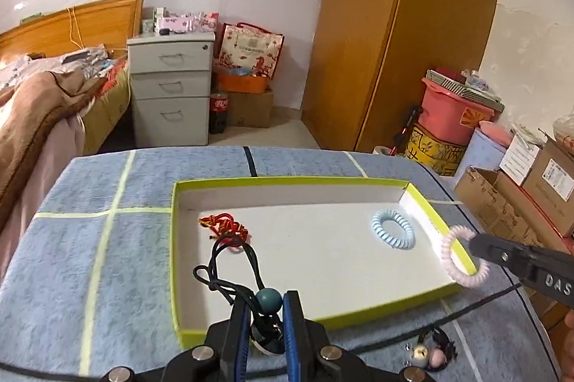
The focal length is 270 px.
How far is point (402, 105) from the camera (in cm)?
94.6
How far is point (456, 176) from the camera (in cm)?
89.6
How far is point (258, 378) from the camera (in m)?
0.162
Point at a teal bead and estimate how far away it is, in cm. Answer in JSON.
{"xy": [270, 297], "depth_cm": 12.1}
